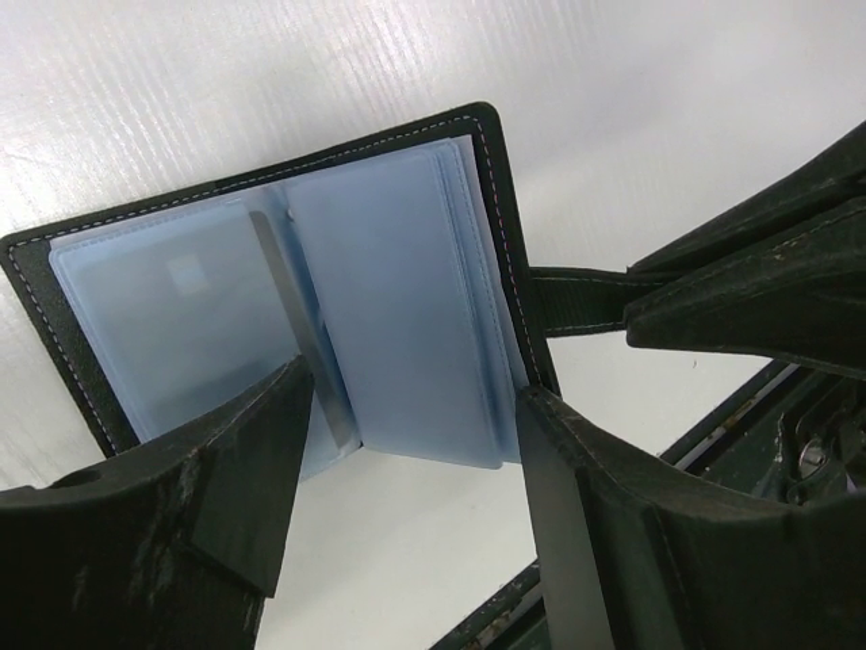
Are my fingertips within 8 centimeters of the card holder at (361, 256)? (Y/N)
Y.
